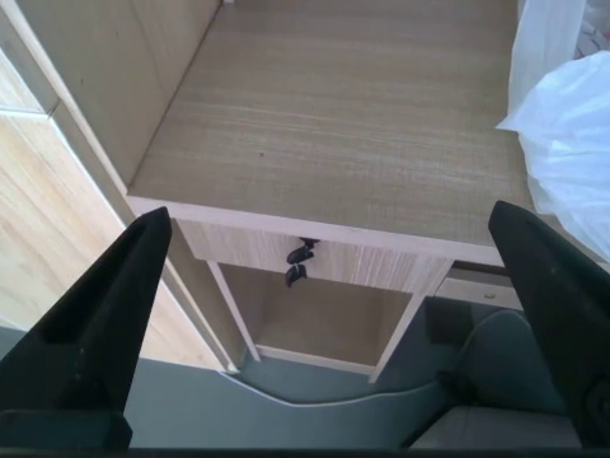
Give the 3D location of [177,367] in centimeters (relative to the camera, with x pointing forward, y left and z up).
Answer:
(103.0, 32.7, -35.3)

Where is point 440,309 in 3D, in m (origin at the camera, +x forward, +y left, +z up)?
(1.100, -0.359, -0.215)

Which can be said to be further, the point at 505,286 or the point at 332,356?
the point at 332,356

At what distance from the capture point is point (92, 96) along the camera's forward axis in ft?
1.067

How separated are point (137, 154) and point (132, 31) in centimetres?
11.4

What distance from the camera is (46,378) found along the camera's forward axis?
0.070 meters

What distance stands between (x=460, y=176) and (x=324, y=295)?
62.6 cm

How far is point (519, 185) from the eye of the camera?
403 mm

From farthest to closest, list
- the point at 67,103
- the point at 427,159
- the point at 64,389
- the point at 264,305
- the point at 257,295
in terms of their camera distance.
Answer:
the point at 264,305, the point at 257,295, the point at 427,159, the point at 67,103, the point at 64,389

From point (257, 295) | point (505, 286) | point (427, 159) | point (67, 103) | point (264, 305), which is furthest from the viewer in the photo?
point (264, 305)

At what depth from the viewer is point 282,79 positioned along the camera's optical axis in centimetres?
48.4

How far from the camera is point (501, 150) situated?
0.426 meters

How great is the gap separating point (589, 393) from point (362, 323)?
890 mm

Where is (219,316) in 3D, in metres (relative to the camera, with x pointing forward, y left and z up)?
(0.753, 0.160, -0.162)

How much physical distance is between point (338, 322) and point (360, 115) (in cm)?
60.9

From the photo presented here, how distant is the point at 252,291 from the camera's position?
816 mm

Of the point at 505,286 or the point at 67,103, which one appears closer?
the point at 67,103

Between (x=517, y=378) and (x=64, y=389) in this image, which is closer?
(x=64, y=389)

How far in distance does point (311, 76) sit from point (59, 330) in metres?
0.455

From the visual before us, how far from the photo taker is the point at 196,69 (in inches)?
19.38

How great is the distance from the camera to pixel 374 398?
3.240 feet

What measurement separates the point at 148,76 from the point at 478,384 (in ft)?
3.240

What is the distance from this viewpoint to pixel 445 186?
40.3cm
